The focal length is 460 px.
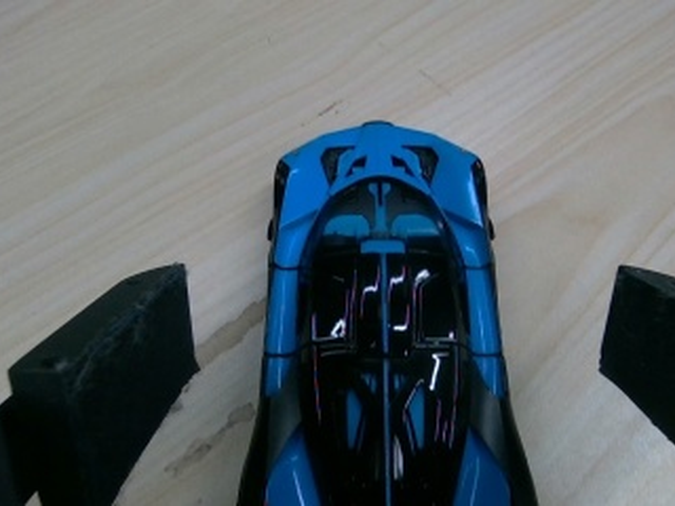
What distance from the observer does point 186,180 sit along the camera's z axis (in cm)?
18.0

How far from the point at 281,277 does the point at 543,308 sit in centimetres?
9.0

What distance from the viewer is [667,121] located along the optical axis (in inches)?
6.92

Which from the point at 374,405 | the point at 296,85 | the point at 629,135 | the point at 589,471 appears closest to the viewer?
the point at 374,405

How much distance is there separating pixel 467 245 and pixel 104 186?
0.146m

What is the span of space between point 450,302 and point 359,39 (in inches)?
6.27

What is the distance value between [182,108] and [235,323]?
103 mm

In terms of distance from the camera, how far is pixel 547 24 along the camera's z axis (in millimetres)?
206

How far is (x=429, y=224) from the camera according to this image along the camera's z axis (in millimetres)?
104

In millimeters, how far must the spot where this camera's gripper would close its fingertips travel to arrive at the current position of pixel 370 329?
22

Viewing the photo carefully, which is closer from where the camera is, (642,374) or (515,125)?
(642,374)

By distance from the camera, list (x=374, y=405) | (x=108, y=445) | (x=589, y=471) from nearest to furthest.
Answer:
(x=108, y=445), (x=374, y=405), (x=589, y=471)

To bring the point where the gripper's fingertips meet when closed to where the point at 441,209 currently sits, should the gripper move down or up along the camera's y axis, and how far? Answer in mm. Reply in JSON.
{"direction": "up", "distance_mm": 18}

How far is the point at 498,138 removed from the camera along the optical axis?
0.178m

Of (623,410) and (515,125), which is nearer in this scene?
(623,410)

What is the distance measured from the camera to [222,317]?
0.500 feet

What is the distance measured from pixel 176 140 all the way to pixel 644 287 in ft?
0.565

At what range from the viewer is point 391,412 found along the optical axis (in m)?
0.088

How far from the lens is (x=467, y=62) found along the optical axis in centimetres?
19.9

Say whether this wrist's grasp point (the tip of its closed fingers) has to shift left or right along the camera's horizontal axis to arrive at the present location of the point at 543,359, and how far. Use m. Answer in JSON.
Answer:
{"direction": "right", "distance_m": 0.049}

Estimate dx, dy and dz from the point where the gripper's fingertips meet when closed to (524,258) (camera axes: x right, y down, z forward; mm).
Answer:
(49, -6, 40)

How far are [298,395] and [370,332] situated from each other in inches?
0.75

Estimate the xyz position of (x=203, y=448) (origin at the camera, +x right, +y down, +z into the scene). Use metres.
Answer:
(-0.039, 0.057, 0.134)

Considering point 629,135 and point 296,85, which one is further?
point 296,85

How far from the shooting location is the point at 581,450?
0.125m

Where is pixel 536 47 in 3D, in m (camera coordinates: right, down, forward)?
(0.089, -0.092, 0.200)

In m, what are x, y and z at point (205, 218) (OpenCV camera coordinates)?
(-0.048, -0.013, 0.171)
